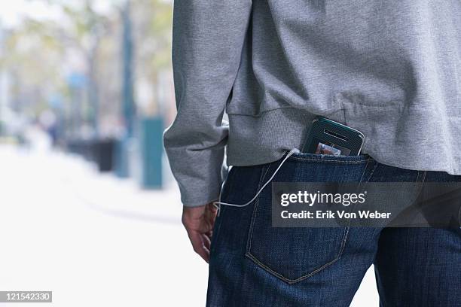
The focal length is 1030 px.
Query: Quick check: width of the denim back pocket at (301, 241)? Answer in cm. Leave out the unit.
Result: 16.5
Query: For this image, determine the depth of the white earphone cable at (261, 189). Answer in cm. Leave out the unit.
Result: 129.7
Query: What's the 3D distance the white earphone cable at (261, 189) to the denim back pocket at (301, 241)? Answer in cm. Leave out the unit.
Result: 8.3
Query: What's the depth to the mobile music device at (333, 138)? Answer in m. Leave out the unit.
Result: 1.281
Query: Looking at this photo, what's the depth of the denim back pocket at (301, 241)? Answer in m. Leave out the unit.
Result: 1.276
